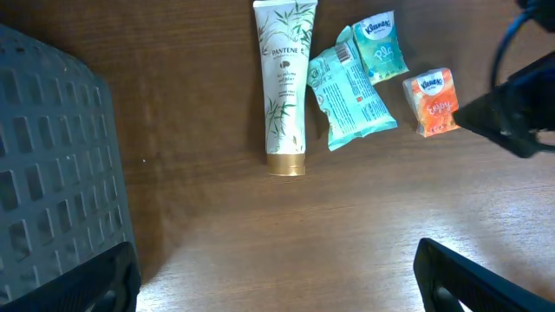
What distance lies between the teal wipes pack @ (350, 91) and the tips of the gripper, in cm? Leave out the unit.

26.8

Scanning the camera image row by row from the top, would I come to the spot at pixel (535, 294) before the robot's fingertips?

nope

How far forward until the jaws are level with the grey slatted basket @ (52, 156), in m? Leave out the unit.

0.138

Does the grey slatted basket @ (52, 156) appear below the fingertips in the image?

nope

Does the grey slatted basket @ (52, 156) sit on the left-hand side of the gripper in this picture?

yep

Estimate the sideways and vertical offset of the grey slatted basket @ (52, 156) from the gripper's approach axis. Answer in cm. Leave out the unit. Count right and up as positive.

[-18.8, -3.0]

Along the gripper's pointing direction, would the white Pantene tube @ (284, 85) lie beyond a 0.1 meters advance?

yep

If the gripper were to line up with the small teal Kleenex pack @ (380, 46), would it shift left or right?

right

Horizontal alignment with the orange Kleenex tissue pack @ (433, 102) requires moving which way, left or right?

right

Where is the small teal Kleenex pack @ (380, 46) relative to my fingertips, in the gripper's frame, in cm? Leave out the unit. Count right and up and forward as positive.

[11.8, 4.4, 27.6]

